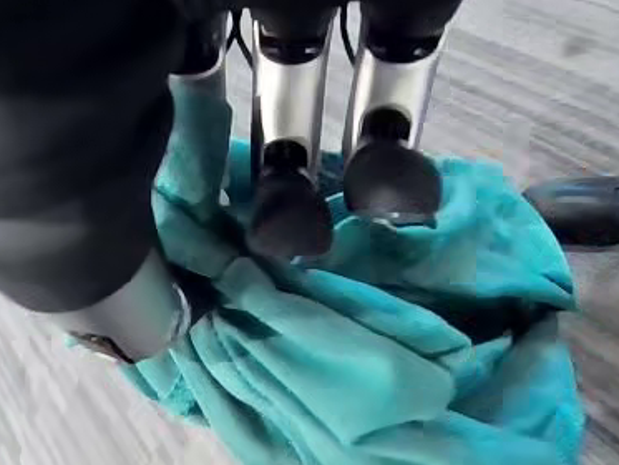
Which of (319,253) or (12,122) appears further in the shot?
(319,253)

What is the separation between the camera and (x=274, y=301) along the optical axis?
0.12 meters

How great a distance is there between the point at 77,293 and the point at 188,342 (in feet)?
0.17

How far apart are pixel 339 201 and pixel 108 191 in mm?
100

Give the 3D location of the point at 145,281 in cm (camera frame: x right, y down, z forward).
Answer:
(-2.8, 0.8, 8.6)

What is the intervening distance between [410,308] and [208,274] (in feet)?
0.17

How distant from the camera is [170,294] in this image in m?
0.10

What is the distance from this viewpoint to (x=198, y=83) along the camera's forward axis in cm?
11.0

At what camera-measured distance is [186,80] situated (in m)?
0.11

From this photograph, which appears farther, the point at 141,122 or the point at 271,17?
the point at 271,17

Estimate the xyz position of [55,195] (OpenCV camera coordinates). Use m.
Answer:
(-0.030, -0.005, 0.060)

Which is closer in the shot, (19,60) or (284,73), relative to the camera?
(19,60)

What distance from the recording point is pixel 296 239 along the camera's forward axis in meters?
0.11

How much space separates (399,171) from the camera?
123mm

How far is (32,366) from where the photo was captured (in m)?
1.14

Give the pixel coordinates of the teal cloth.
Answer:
(402, 354)

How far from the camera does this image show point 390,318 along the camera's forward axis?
0.431 feet

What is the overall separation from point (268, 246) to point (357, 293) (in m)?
0.04
